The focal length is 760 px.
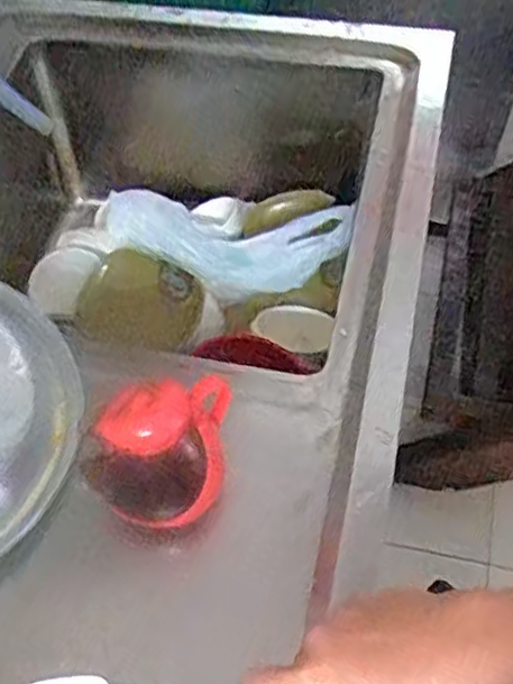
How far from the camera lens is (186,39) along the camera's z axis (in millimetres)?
1085

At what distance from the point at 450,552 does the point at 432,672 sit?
1128mm

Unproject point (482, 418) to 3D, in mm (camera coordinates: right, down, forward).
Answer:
(392, 135, 1352)

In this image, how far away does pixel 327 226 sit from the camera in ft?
3.362

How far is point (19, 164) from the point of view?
1113 mm

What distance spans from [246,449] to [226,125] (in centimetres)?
66.7

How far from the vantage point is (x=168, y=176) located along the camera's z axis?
126.2cm

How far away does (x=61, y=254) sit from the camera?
1.107 metres

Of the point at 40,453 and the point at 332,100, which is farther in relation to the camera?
the point at 332,100

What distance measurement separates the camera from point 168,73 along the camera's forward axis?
1.140m

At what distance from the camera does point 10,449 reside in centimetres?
61.2

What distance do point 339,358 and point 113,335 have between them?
0.421 m

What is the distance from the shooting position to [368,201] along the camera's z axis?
2.817ft

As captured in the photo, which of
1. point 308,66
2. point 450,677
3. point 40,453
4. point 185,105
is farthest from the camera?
point 185,105

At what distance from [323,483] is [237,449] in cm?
7.8

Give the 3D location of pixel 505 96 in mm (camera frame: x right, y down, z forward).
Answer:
(555, -545, 1819)

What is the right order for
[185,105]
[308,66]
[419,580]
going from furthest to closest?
[419,580]
[185,105]
[308,66]

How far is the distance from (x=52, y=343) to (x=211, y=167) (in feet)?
1.999

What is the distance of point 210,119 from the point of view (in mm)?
1172

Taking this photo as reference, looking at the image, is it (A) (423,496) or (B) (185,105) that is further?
(A) (423,496)

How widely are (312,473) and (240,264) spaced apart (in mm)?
472

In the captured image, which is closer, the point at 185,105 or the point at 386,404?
the point at 185,105

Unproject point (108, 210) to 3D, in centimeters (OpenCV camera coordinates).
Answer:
(-21.0, -18.5, 109.2)
